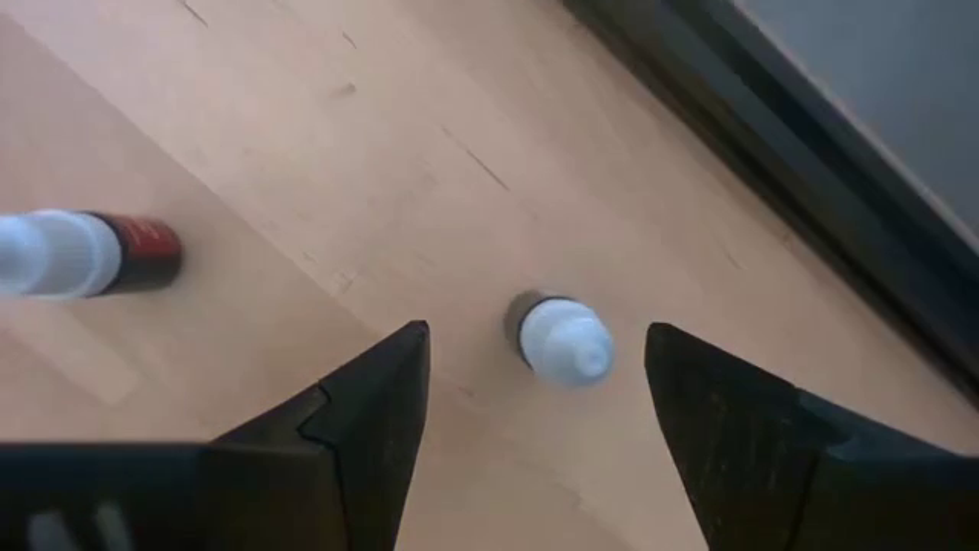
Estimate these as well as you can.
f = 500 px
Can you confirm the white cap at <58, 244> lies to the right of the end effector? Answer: No.
